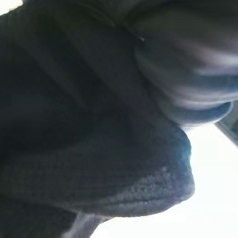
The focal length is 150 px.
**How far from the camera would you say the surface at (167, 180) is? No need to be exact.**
6 centimetres.

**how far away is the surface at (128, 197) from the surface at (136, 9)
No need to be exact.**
7 centimetres.

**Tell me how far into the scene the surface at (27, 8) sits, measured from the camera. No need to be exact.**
6 centimetres.

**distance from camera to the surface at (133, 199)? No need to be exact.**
6 centimetres.

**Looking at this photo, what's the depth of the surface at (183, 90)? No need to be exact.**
6 centimetres.

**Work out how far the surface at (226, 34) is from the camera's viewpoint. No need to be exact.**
5 centimetres.

